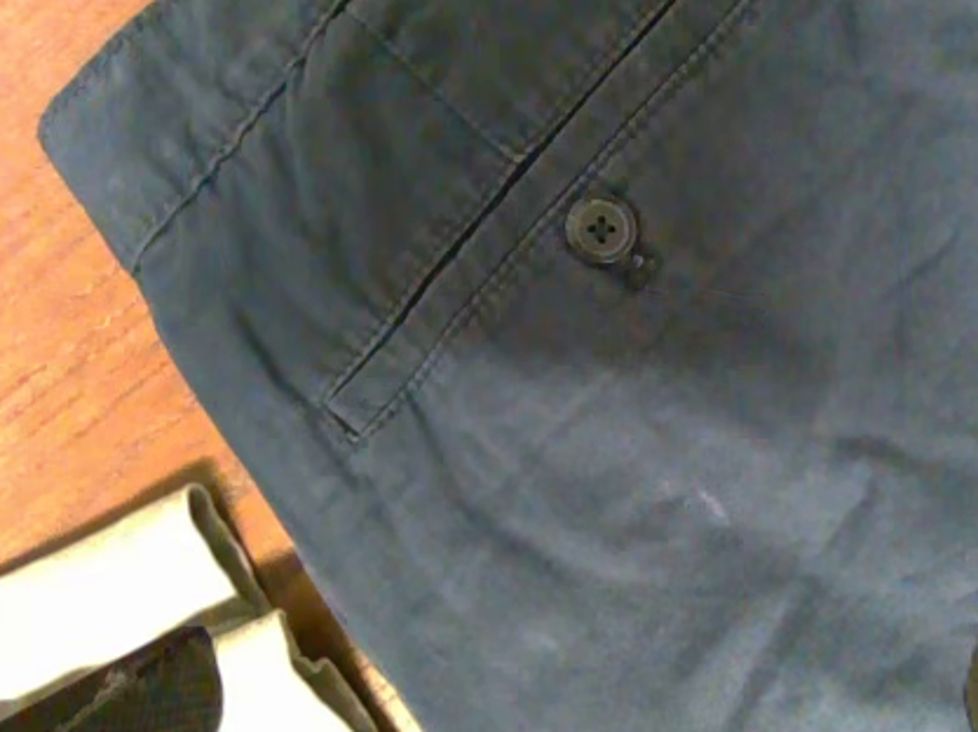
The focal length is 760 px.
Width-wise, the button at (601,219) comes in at 1.5 cm.
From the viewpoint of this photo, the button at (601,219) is 16.5 cm away.
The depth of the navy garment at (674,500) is 16.6 cm.
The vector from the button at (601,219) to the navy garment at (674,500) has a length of 6.3 cm.
